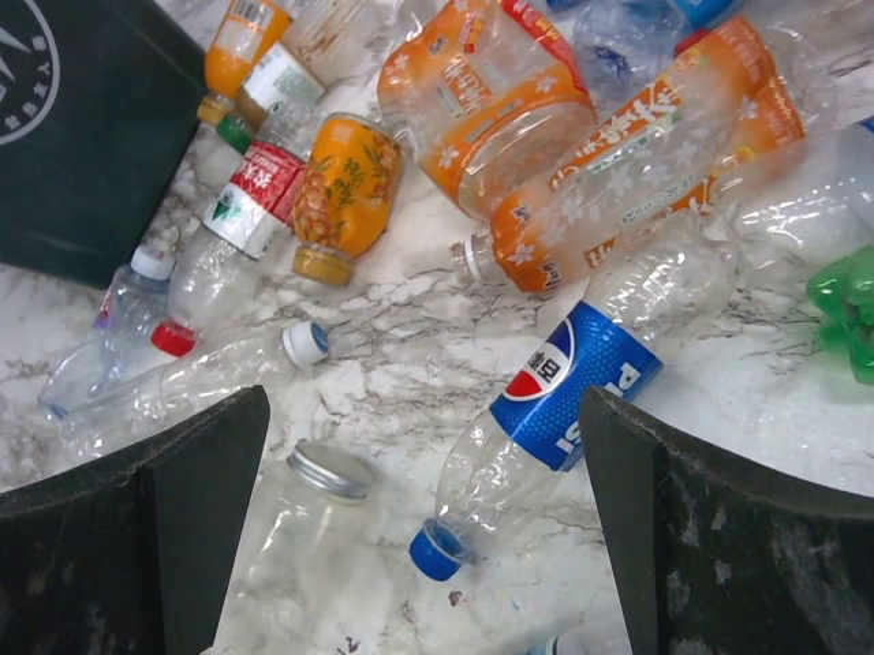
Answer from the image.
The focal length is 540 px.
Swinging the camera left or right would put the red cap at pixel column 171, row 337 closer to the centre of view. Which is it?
Left.
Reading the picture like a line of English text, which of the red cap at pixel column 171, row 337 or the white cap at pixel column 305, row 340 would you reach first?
The red cap.
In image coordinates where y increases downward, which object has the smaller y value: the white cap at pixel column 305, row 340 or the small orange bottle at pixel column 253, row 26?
The small orange bottle.
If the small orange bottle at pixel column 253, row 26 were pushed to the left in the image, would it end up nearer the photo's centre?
No.
